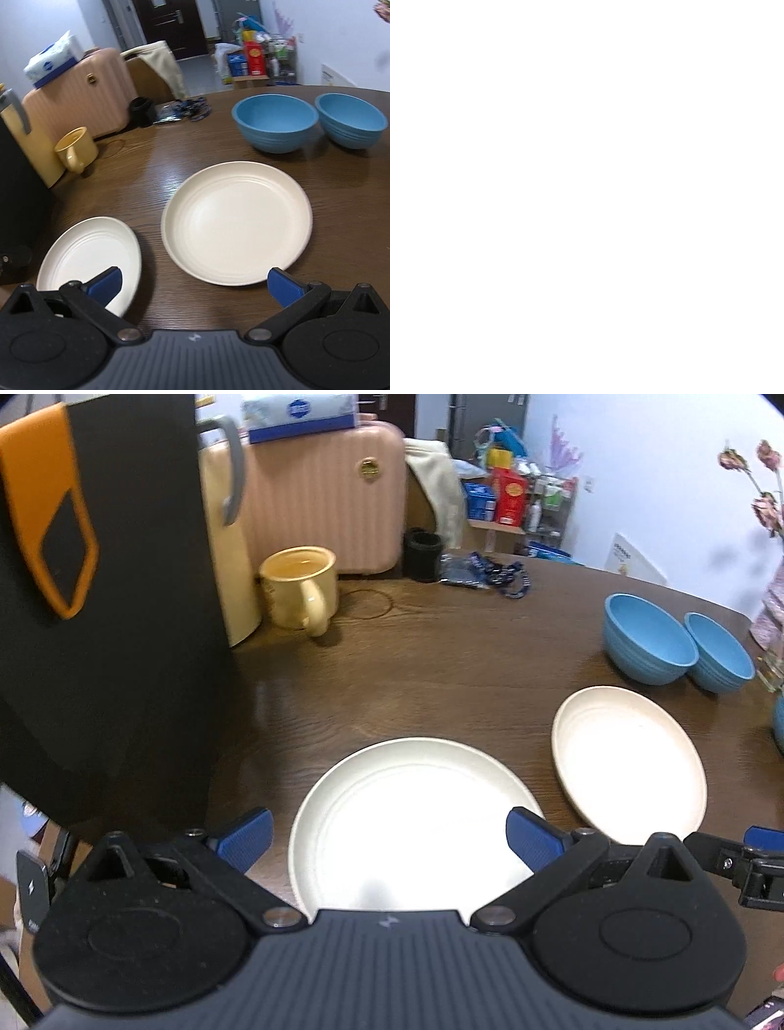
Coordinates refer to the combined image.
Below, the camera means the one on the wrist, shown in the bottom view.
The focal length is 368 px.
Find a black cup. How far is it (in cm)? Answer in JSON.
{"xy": [421, 553], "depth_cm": 51.6}
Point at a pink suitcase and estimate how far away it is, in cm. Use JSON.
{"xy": [319, 501], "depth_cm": 44.6}
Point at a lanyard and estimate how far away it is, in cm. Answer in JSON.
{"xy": [495, 575], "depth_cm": 55.9}
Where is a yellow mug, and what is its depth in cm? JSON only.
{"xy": [301, 589], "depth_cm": 41.4}
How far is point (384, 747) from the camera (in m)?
0.323
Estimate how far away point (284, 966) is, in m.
0.046
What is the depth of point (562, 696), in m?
0.411
